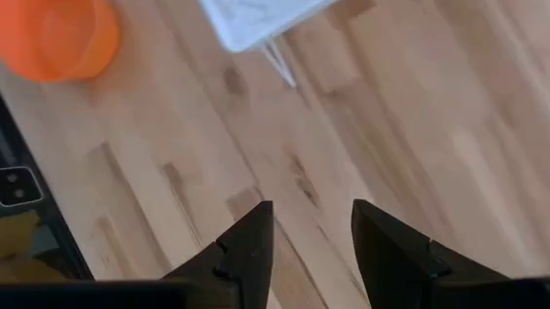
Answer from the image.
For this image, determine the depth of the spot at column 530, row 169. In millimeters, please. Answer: about 265 mm
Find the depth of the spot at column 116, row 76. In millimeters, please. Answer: about 348 mm
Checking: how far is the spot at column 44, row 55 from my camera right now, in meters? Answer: about 0.360 m
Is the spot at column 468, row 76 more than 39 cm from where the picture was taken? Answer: no
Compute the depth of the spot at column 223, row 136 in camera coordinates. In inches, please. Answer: about 12.8 in
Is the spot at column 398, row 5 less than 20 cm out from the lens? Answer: no
